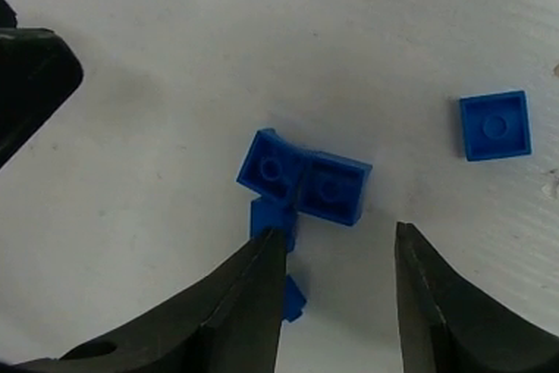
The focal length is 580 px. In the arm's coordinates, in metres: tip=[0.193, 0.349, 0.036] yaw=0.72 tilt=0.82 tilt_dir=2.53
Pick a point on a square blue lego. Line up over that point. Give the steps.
Square blue lego: at (495, 121)
Where the gripper would land: (352, 228)
Gap right in the image ≈ 0.038 m
Gap up in the image ≈ 0.030 m
Image right, in the arm's axes = (cos(yaw), sin(yaw)) = (cos(0.72), sin(0.72)) = (0.752, 0.659)
Image up, in the arm's axes = (-sin(yaw), cos(yaw)) = (-0.659, 0.752)
Move = gap right × image right + gap up × image up = 0.038 × (0.752, 0.659) + 0.030 × (-0.659, 0.752) = (0.009, 0.048) m
New position = tip + move = (0.193, 0.349) + (0.009, 0.048) = (0.202, 0.397) m
Length of the move = √(0.009² + 0.048²) = 0.049 m
Lined up before the move (within 0.02 m)? 0.049 ≥ 0.02, so no
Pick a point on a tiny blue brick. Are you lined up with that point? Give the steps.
Tiny blue brick: at (273, 166)
Where the gripper would land: (352, 228)
Gap right in the image ≈ -0.020 m
Gap up in the image ≈ 0.018 m
Image right, in the arm's axes = (cos(yaw), sin(yaw)) = (cos(0.72), sin(0.72)) = (0.752, 0.659)
Image up, in the arm's axes = (-sin(yaw), cos(yaw)) = (-0.659, 0.752)
Move = gap right × image right + gap up × image up = -0.020 × (0.752, 0.659) + 0.018 × (-0.659, 0.752) = (-0.027, 0.000) m
New position = tip + move = (0.193, 0.349) + (-0.027, 0.000) = (0.166, 0.349) m
Length of the move = √((-0.027)² + 0.000²) = 0.027 m
Lined up (within 0.02 m)? 0.027 ≥ 0.02, so no
